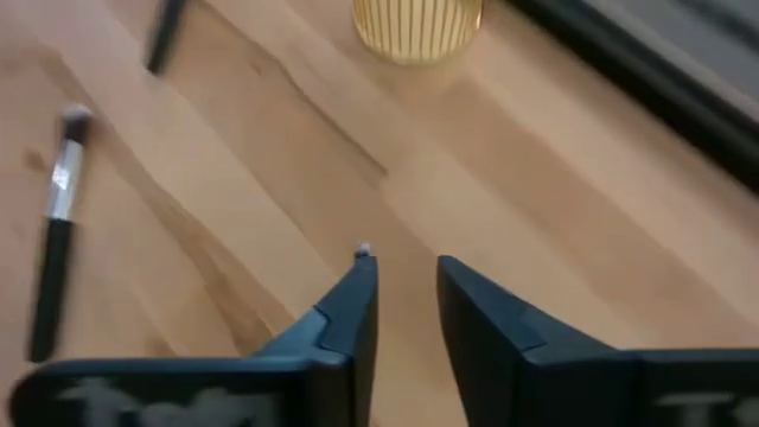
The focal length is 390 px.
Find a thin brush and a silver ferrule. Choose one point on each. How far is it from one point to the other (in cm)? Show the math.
Thin brush: pixel (59, 236), depth ≈ 20.7 cm
Silver ferrule: pixel (64, 179), depth ≈ 21.9 cm
Offset across the image ≈ 3.3 cm
Depth offset = 21.9 − 20.7 = 1.2 cm
Straight-line distance = √(offset across the image² + depth offset²) = √(3.3² + 1.2²) = 3.5 cm
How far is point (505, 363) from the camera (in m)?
0.064
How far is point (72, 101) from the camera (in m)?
0.234
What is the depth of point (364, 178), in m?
0.210
